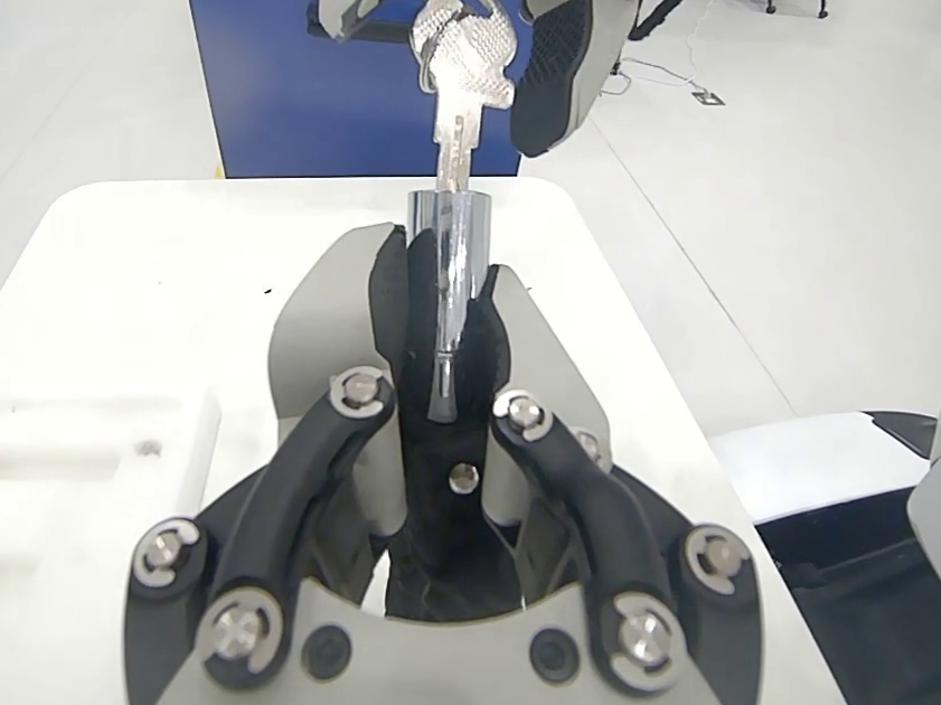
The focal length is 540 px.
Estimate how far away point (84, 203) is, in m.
0.575
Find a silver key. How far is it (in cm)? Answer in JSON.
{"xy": [462, 47], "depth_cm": 12.7}
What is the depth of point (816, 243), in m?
1.744
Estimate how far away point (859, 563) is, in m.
0.654
